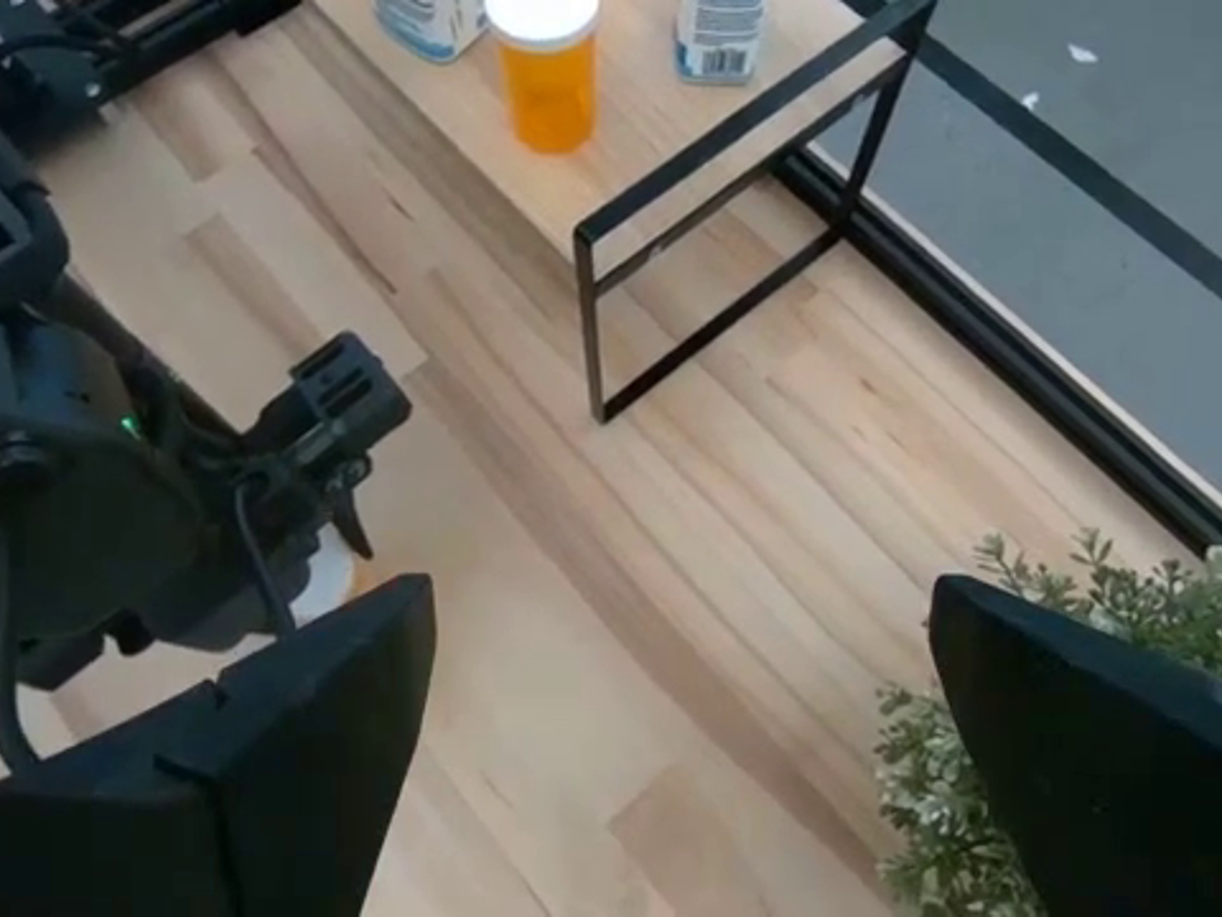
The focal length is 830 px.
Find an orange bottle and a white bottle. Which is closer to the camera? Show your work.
Orange bottle: at (561, 80), depth ≈ 33.1 cm
White bottle: at (703, 49), depth ≈ 37.2 cm
Compare the depths: 33.1 < 37.2
Answer: orange bottle
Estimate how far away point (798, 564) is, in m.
0.459
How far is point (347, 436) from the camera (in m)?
0.326
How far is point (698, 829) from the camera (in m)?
0.413
